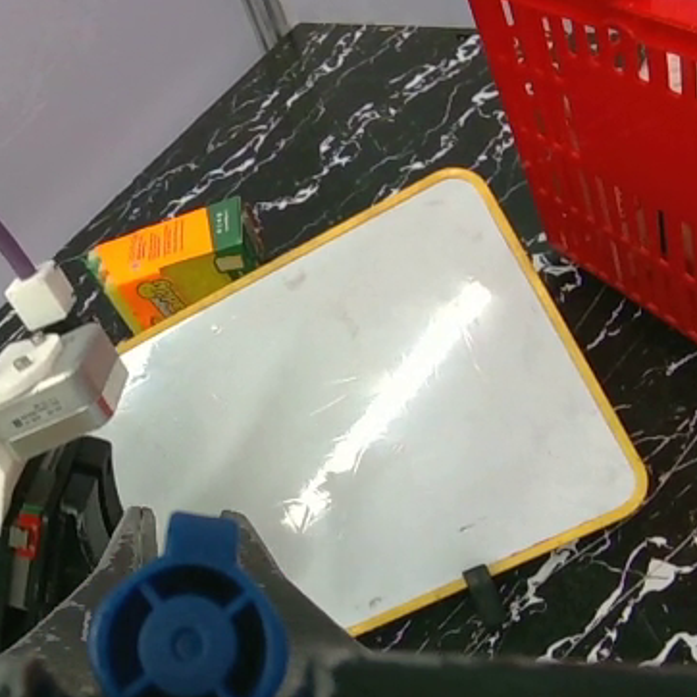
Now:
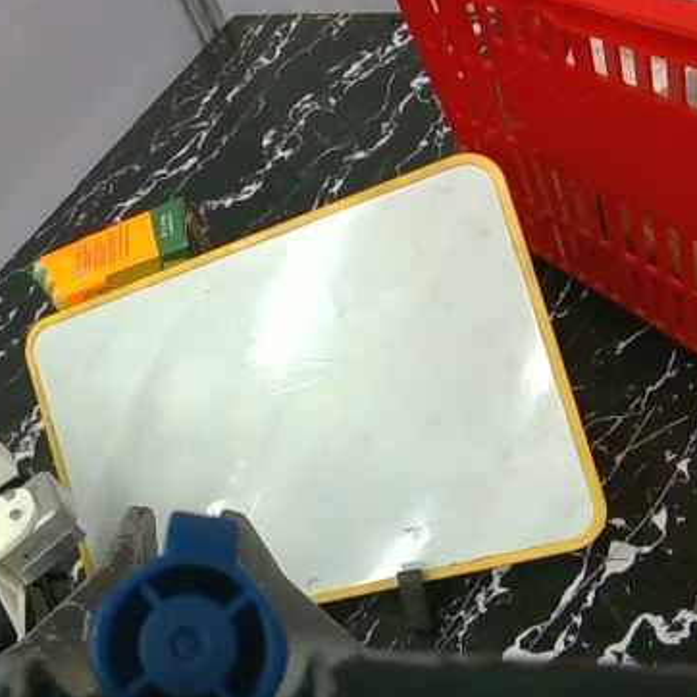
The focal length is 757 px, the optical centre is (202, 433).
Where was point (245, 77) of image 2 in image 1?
[306, 84]
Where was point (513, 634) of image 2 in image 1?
[545, 644]
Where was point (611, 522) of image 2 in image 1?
[651, 541]
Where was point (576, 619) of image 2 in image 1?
[611, 633]
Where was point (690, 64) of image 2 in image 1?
out of view
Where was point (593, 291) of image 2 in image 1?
[647, 312]
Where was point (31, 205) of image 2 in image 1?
[87, 196]
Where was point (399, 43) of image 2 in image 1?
[463, 58]
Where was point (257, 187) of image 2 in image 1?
[312, 191]
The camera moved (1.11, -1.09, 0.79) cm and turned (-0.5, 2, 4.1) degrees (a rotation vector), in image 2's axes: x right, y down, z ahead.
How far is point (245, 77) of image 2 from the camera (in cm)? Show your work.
In image 1: (306, 84)
Lens distortion: small
Corrected for the turn = (306, 84) rotated by (0.5, -2, -4.1) degrees = (254, 72)
Disparity in x = 254 - 245 = 9 px, too small to triangulate
Depth ≈ 82.8 cm
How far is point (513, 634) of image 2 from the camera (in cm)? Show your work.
In image 1: (545, 644)
Lens distortion: small
Corrected for the turn = (545, 644) rotated by (0.5, -2, -4.1) degrees = (527, 610)
Disparity in y = 610 - 634 = -24 px
Pixels from centre = 610 - 433 = 177 px
Depth = (focal length · move down - pixels from centre · move ahead) / disparity = (757 · (-1.09) - 177 · 0.79) / (-24) = (-825.13 - 139.83) / (-24) = -964.96 / (-24) = 40.2 cm
